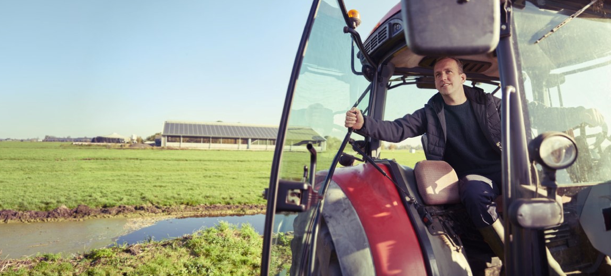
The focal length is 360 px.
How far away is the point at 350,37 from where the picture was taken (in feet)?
7.59

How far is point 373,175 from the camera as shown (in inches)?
82.8

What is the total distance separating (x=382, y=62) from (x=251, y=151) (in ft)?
186

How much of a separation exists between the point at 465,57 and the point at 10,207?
1503cm

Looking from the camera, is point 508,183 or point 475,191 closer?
point 508,183

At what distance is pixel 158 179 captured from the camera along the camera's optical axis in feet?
72.1

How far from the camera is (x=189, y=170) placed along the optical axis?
28453mm

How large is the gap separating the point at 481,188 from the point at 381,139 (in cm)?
66

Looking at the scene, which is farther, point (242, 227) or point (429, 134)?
point (242, 227)

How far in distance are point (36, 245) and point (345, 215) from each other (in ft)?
31.7

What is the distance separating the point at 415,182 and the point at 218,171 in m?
26.5

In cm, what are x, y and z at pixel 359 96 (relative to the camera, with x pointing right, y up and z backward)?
(39, 30, -266)

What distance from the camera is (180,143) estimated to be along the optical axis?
208ft

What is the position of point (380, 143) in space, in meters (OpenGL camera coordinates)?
(0.61, -0.05, -2.98)

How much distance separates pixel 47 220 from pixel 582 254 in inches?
530

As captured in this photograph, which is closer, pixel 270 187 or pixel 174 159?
pixel 270 187

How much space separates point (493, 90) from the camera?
3.18 metres

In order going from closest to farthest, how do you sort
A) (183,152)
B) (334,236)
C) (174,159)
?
(334,236) → (174,159) → (183,152)

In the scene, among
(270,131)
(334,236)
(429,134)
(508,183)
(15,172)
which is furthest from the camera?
(270,131)

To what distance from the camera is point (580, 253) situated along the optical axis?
1646 millimetres

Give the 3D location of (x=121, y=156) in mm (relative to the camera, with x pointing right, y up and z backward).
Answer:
(-21543, -2153, -42098)

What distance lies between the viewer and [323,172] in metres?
2.25

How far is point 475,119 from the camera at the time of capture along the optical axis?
2.29 meters
